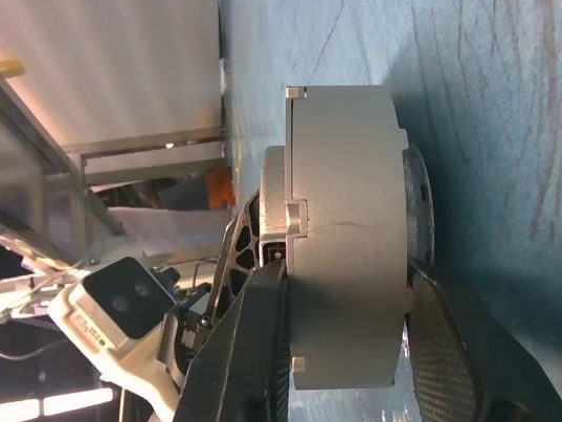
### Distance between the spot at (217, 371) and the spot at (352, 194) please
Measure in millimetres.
Around 45 mm.

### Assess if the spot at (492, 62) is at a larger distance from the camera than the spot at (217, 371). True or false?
True.

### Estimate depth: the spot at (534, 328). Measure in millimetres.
Around 83 mm.

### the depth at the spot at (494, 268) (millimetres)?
Around 93 mm.

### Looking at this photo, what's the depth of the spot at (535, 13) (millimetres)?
Around 75 mm.

